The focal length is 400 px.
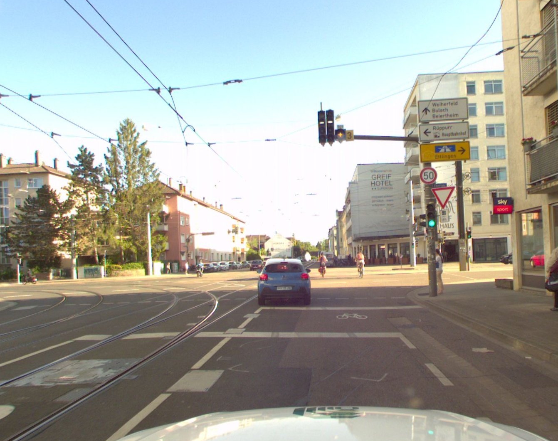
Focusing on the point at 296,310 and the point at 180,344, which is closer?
the point at 180,344

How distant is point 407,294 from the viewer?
1490 cm

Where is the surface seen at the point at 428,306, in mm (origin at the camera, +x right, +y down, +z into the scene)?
(4500, 2534, 11478)

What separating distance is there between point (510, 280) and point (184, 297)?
1248 cm

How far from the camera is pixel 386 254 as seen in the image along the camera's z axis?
194 ft

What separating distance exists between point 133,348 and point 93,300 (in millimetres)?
12366

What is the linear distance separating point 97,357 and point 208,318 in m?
3.89

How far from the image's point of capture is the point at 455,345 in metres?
6.49

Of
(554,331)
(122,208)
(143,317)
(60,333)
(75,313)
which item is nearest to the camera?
(554,331)

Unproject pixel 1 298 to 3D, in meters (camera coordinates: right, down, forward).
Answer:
(-15.44, 4.45, 24.26)

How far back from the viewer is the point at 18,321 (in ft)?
39.7

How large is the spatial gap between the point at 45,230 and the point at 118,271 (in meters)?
14.8

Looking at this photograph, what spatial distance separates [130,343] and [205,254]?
6962cm

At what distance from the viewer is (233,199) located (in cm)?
6158

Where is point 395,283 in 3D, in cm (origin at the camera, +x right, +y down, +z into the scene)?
(612, 326, 2017)

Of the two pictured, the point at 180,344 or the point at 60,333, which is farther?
the point at 60,333

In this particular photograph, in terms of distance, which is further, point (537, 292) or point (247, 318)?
point (537, 292)

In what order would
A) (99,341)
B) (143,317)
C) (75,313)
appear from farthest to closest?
(75,313)
(143,317)
(99,341)

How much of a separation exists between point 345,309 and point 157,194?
4681 centimetres

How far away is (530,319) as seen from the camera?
7.34 m

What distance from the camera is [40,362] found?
6.60 metres

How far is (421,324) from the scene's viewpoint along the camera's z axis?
8.76m

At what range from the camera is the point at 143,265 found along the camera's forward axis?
5382cm
